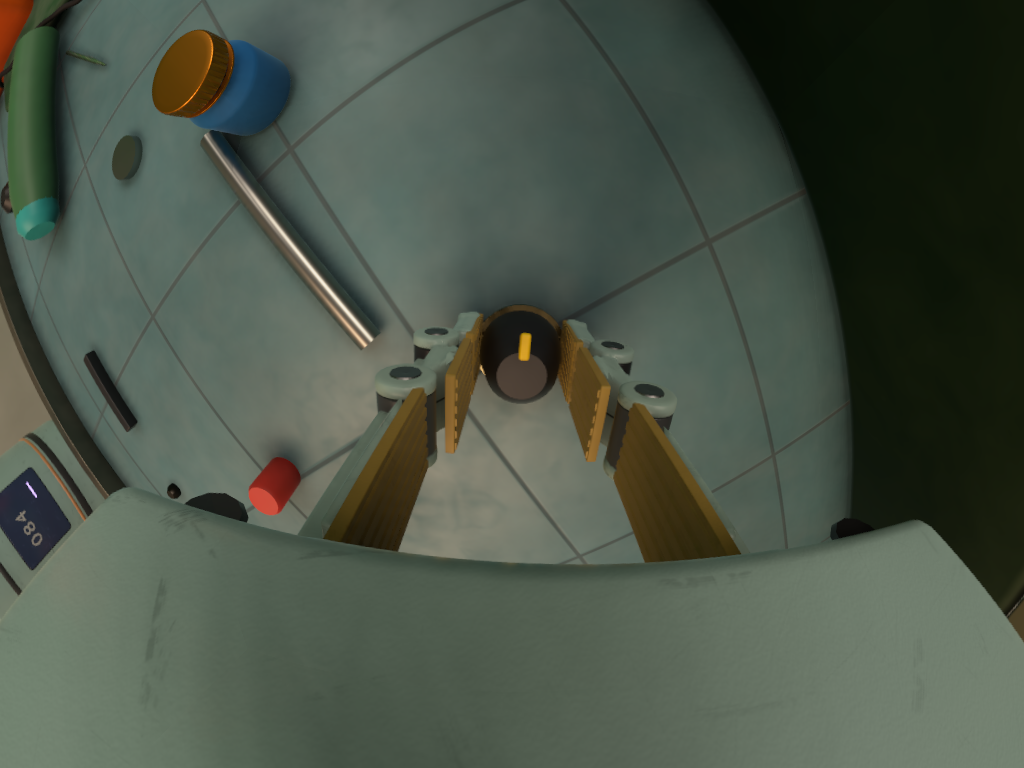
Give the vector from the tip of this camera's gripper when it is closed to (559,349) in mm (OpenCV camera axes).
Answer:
(20, -5, 6)

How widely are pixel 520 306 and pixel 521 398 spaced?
5.4cm

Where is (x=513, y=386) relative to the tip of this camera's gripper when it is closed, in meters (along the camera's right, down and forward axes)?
(-0.004, 0.014, -0.011)

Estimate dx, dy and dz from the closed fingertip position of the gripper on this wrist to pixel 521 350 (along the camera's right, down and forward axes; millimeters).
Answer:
(-1, -2, -24)

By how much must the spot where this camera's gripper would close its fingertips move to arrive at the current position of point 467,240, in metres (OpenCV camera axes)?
(-0.029, -0.065, 0.004)

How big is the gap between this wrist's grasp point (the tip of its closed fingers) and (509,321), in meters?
0.02

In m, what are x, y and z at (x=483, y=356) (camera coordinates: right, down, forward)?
(-0.015, -0.014, 0.199)

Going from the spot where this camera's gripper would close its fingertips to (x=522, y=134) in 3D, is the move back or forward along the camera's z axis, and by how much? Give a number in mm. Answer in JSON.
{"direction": "back", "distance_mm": 20}

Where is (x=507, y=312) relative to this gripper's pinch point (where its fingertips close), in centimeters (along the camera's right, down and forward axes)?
(-0.7, -2.6, 1.4)

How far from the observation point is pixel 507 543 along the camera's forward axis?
29.3 centimetres

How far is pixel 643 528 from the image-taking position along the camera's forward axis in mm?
101

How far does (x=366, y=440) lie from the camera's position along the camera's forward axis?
0.343 feet

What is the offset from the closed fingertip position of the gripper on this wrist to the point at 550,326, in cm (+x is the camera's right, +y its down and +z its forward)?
(1.6, -1.8, 0.9)

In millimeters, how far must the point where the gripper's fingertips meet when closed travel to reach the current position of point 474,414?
64

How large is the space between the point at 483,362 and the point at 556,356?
0.04m

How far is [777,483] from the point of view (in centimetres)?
27.5

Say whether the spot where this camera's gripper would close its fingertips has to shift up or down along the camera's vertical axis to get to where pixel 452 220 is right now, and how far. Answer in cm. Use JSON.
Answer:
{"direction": "up", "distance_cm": 7.6}

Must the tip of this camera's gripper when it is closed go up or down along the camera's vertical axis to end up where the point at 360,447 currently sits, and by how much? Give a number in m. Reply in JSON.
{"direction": "down", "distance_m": 0.031}

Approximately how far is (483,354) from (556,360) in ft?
0.12

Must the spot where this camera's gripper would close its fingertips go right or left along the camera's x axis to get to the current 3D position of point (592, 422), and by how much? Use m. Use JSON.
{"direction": "right", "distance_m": 0.024}
